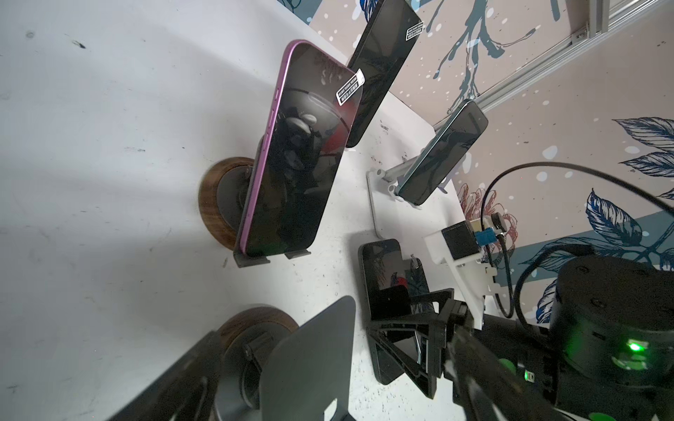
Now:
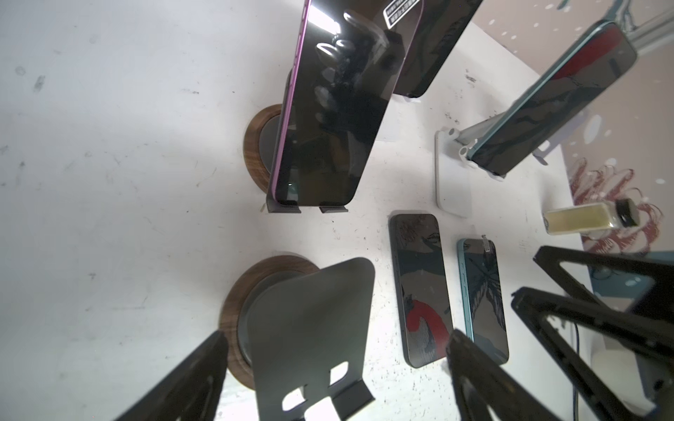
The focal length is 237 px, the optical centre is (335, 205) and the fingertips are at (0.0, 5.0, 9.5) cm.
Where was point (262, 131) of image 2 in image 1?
[218, 186]
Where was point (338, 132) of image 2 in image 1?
[303, 187]
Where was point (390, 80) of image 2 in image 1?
[342, 142]
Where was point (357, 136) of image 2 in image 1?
[319, 190]
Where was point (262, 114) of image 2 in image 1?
[217, 168]
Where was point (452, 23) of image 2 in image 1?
[373, 93]
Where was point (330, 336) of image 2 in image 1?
[324, 376]
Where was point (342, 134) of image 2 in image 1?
[307, 189]
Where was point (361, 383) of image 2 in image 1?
[348, 416]
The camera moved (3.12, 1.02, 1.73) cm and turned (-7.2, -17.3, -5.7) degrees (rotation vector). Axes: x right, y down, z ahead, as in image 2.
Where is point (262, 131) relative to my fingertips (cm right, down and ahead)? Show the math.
Same point in image 1: (218, 186)
Lens distortion: small
Corrected for the turn = (218, 186) rotated by (7.2, 17.3, 5.7) degrees = (300, 151)
Shift in x = 300 - 262 = 38 px
Pixels from centre = 300 - 335 = -35 px
Depth = (focal length * move right - pixels from centre * move ahead) / shift = (237 * 3.12 - (-35) * 1.73) / 38 = (739.44 - (-60.55)) / 38 = 799.99 / 38 = 21.1 cm
Right of the camera: about -6.5 cm
Down from the camera: about -6.2 cm
Offset = (right, down, depth) - fingertips = (-6.5, -6.2, 21.1) - (0.0, 5.0, 9.5) = (-6.5, -11.2, 11.6) cm
Between the fingers? no
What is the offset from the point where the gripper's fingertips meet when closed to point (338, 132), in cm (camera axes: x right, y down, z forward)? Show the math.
Same point in image 1: (303, 187)
Lens distortion: small
Corrected for the turn = (303, 187) rotated by (7.2, 17.3, 5.7) degrees = (379, 157)
Shift in x = 379 - 338 = 41 px
Pixels from centre = 379 - 335 = 44 px
Depth = (focal length * move right - pixels from centre * move ahead) / shift = (237 * 3.12 - 44 * 1.73) / 41 = (739.44 - 76.12) / 41 = 663.32 / 41 = 16.2 cm
Right of the camera: about 0.2 cm
Down from the camera: about -4.7 cm
Offset = (right, down, depth) - fingertips = (0.2, -4.7, 16.2) - (0.0, 5.0, 9.5) = (0.2, -9.7, 6.7) cm
Between the fingers? no
